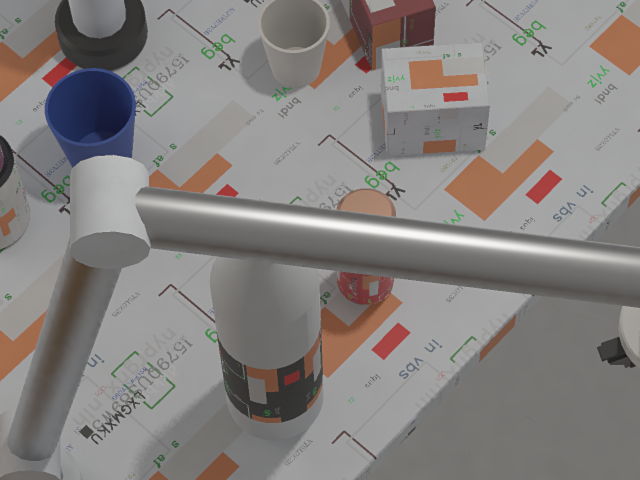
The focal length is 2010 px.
Question: Please tell me the depth of the box at (434,99) as seen from the camera.
A: 1.0 m
B: 1.9 m
Answer: B

Question: the depth at the cup at (92,114)?
A: 0.5 m
B: 1.9 m
C: 0.2 m
D: 1.0 m
Answer: B

Question: distance from camera to the bottle at (269,344)?
A: 1.6 m
B: 0.7 m
Answer: A

Question: For this image, determine the depth of the surface at (65,30).
A: 5.1 m
B: 3.2 m
C: 8.2 m
D: 2.0 m
Answer: D

